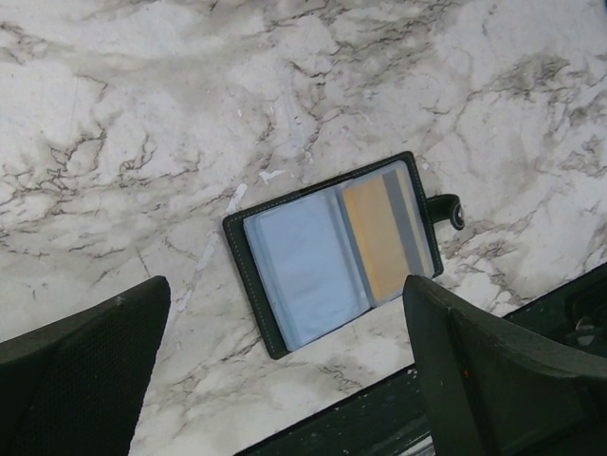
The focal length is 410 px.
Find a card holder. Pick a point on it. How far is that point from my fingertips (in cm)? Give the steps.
Where the fingertips would meet: at (286, 284), depth ≈ 14.9 cm
Card holder: at (328, 244), depth ≈ 28.6 cm
Ahead = object depth − fingertip depth = 28.6 − 14.9 = 13.7 cm
Right of the fingertips ≈ 2.2 cm
Down from the fingertips ≈ -1.1 cm
Straight-line distance = √(ahead² + right² + down²) = √(13.7² + 2.2² + (-1.1)²) = 13.9 cm
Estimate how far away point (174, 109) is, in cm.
25.1
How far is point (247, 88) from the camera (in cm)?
26.8
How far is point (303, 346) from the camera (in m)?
0.29
